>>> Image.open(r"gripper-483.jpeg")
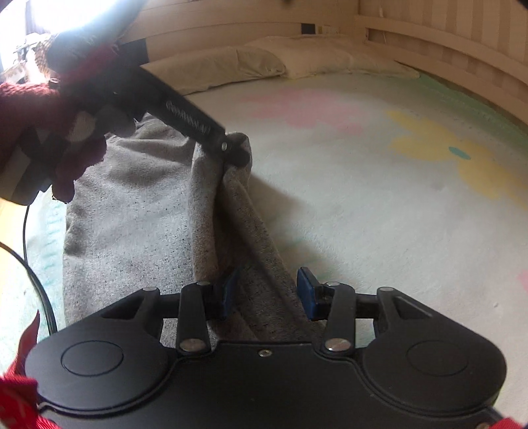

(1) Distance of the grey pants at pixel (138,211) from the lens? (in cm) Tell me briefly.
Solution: It's 22.2cm away.
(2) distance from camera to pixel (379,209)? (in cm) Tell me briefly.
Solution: Roughly 25.3cm.
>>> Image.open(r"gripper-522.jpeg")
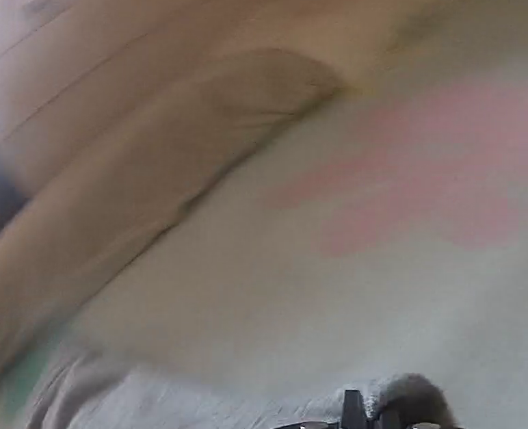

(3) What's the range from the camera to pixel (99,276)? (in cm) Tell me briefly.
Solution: 53.9cm.
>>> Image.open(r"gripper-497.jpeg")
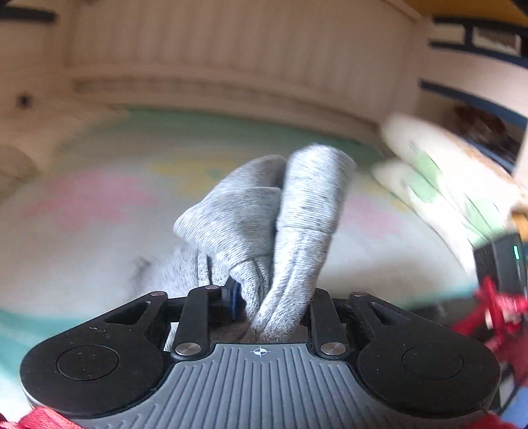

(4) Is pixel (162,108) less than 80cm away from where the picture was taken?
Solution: no
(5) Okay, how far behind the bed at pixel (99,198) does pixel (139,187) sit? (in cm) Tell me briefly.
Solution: 6.6cm more distance.
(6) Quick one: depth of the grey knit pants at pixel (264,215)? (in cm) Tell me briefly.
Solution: I'd say 11.5cm.
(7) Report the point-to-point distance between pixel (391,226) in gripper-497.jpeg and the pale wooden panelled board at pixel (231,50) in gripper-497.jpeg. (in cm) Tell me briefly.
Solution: Best guess: 95.8cm.
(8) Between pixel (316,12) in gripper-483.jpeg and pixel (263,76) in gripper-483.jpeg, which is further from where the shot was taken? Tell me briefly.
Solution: The more distant is pixel (316,12) in gripper-483.jpeg.
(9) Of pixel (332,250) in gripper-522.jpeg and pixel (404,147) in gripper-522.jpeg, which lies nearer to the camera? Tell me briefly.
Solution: Pixel (332,250) in gripper-522.jpeg is nearer.
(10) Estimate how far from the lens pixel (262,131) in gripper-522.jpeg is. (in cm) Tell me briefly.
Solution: It's 62.0cm away.
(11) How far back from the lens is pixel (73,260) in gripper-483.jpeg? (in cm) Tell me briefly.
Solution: It's about 17.7cm away.
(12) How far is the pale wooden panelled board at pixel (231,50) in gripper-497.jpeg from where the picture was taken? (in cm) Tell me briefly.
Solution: About 89.0cm from the camera.
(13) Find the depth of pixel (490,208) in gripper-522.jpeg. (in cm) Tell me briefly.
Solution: The camera is 27.9cm from pixel (490,208) in gripper-522.jpeg.
